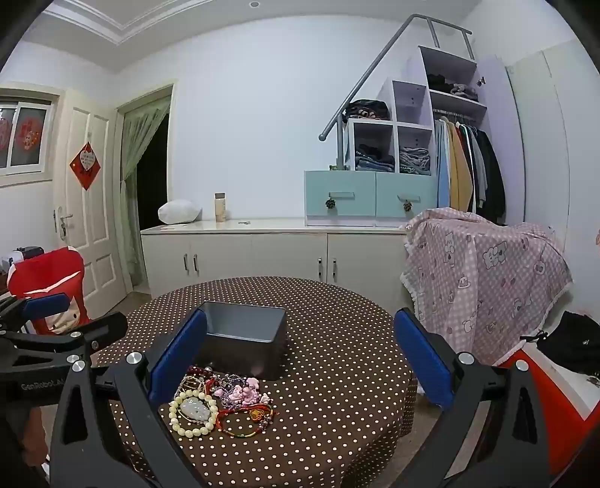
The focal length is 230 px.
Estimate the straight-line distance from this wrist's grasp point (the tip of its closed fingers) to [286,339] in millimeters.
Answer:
263

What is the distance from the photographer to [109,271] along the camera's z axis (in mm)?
1670

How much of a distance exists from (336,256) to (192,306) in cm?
78.3

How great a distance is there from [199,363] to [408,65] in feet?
6.016

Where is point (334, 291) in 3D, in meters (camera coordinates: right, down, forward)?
(0.086, 0.114, 0.556)

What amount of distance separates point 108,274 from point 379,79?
2.835m

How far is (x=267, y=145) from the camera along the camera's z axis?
148.3cm

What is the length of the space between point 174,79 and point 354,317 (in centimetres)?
222.7

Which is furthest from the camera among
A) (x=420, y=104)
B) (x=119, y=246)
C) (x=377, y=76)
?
(x=119, y=246)

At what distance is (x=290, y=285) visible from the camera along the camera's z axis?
0.601m

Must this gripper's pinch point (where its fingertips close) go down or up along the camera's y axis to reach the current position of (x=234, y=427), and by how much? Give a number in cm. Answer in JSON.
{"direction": "down", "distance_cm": 16.6}

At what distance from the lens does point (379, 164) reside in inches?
43.97

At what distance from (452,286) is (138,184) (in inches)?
114.98

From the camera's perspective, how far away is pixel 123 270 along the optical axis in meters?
1.911

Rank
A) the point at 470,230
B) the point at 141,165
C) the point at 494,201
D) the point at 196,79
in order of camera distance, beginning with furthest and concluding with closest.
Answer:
1. the point at 141,165
2. the point at 196,79
3. the point at 494,201
4. the point at 470,230

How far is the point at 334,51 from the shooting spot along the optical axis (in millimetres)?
1264

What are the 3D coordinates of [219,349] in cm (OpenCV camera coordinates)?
(-10.5, 13.9, 27.1)

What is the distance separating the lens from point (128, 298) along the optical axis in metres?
1.868

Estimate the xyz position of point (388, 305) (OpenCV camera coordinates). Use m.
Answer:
(0.478, 0.329, 1.149)

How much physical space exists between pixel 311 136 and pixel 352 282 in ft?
3.232

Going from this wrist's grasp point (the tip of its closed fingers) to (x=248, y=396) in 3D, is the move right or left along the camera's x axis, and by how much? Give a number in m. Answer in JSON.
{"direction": "left", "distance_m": 0.062}

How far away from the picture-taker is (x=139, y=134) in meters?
1.694

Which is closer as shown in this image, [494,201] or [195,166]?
[494,201]

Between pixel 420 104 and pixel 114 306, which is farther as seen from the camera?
pixel 114 306

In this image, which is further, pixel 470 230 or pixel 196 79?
pixel 196 79

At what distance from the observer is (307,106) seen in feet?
4.575

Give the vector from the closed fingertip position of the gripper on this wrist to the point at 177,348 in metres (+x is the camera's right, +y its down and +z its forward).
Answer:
(-0.051, 0.006, -0.051)
